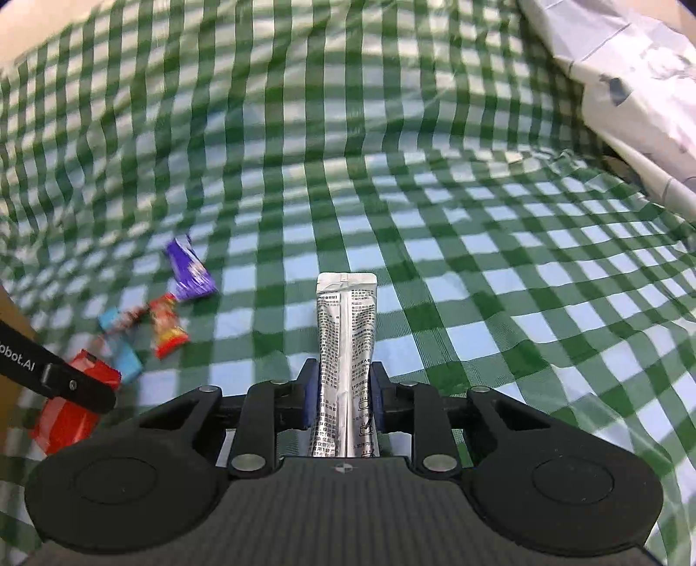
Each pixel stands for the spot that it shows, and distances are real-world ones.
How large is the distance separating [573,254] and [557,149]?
0.377 metres

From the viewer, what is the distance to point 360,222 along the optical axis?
1.149ft

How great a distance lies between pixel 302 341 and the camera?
23.4 cm

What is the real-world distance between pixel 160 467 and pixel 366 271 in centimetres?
25.1

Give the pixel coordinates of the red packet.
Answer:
(69, 405)

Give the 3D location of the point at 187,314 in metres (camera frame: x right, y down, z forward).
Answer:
(-0.139, 0.020, 0.264)

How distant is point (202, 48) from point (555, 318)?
56.9 cm

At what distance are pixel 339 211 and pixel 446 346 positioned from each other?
219 millimetres

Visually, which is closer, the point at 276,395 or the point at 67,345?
the point at 276,395

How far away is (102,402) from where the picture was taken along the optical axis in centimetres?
15.2

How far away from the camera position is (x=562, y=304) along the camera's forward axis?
233 millimetres

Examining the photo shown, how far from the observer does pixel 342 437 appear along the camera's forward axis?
0.114 m

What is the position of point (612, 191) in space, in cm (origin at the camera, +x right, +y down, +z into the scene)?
(44.7, -16.7, 38.6)

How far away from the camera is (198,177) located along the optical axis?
0.436 metres

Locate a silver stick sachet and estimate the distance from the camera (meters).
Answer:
(346, 348), 0.146 meters

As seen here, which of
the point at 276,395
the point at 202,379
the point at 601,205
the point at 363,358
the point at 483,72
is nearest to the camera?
the point at 276,395

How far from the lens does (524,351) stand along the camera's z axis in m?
0.204

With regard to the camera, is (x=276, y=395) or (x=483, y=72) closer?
(x=276, y=395)

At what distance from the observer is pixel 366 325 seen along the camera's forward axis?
0.155 m
